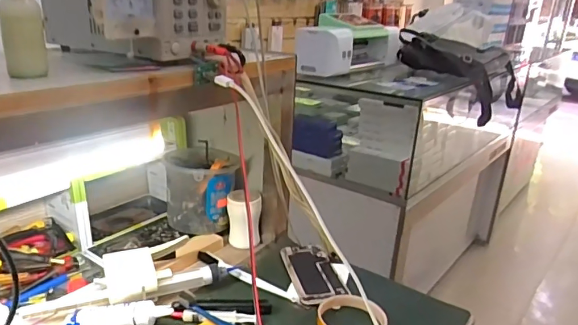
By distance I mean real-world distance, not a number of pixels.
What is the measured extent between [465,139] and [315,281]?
1.06m

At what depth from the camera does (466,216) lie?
7.529ft

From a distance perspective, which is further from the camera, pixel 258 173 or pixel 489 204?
pixel 489 204

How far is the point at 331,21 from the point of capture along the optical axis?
4.804ft

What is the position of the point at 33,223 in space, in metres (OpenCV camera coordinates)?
(-0.398, 0.095, 0.679)

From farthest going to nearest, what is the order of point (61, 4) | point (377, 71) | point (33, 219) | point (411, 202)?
point (377, 71) > point (411, 202) > point (33, 219) > point (61, 4)

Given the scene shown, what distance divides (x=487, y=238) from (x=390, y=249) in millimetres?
1291

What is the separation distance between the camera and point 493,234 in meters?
2.37

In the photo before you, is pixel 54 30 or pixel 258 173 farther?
pixel 258 173

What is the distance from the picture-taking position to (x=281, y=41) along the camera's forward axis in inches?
85.97

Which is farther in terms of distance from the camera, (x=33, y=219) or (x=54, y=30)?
(x=33, y=219)

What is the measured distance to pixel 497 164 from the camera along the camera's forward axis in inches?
85.80

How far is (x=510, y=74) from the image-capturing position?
5.863 ft

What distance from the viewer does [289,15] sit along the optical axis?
7.249 feet

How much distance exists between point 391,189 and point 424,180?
12.6 cm

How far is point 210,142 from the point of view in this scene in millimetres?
800

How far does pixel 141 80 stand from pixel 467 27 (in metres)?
1.60

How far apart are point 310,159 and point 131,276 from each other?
2.970ft

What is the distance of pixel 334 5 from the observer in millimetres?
2412

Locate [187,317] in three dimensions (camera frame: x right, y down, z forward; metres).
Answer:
(-0.124, 0.190, 0.544)

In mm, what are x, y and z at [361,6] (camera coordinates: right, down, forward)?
(398, -868, 2603)

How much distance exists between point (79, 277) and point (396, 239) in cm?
88.6

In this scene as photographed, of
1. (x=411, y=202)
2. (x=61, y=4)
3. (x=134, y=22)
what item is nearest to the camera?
(x=134, y=22)
